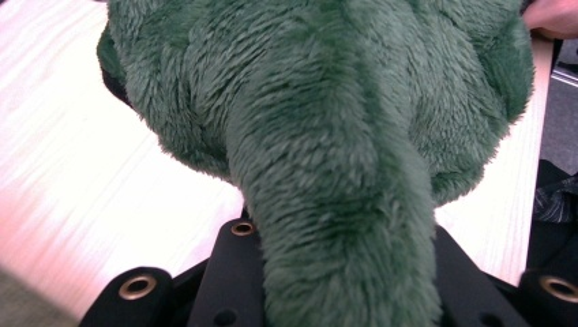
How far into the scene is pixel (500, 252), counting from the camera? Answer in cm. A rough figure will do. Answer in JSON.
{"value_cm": 25}
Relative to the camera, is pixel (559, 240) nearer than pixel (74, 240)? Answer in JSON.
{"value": false}
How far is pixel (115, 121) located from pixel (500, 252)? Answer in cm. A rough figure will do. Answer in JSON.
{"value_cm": 37}
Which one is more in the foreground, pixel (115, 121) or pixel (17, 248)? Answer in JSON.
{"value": "pixel (17, 248)"}
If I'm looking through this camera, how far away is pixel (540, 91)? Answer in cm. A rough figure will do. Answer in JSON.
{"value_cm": 32}
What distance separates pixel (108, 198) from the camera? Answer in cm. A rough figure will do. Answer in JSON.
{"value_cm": 26}
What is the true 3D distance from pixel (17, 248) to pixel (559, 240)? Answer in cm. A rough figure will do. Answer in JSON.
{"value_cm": 54}
